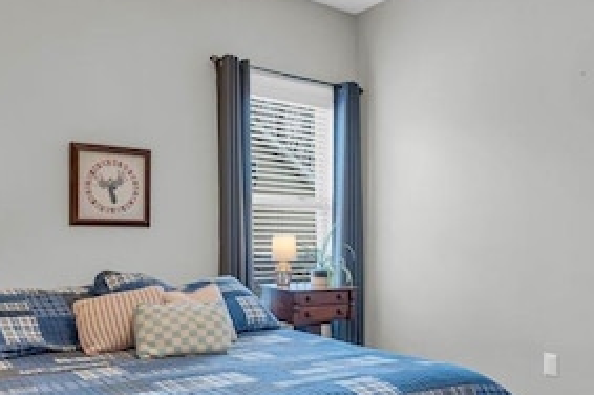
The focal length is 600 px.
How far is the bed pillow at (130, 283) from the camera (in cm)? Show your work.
Opposite edges: (90, 291), (171, 285)
Actual span ≈ 40.8 cm
Span in the image = √((171 − 90)² + (291 − 285)²) = 81 px
Distance from the camera = focal length × actual span / span in the image = 600 × 40.8 / 81 = 302.2 cm
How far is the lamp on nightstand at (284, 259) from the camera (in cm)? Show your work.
Opposite edges: (284, 234), (284, 285)
Actual span ≈ 35.5 cm
Span in the image = 285 − 234 = 51 px
Distance from the camera = focal length × actual span / span in the image = 600 × 35.5 / 51 = 417.6 cm
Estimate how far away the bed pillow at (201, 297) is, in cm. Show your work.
Opposite edges: (163, 292), (236, 336)
Actual span ≈ 41.1 cm
Span in the image = √((236 − 163)² + (336 − 292)²) = 85 px
Distance from the camera = focal length × actual span / span in the image = 600 × 41.1 / 85 = 290.1 cm
